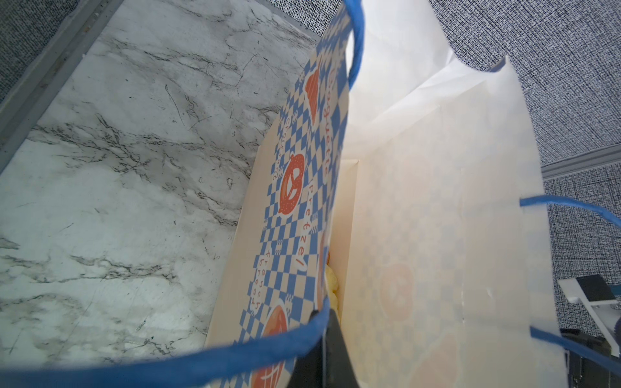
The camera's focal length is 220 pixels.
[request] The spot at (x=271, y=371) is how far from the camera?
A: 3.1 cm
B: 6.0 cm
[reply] B
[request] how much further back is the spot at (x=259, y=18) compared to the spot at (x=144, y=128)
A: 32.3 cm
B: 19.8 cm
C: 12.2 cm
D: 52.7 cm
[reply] C
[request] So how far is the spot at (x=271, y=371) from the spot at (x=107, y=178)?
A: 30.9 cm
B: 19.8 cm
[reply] A
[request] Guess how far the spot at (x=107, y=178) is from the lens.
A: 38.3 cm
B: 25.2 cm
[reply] B
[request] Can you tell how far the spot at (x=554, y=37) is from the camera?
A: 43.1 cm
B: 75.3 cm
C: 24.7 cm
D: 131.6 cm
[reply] A
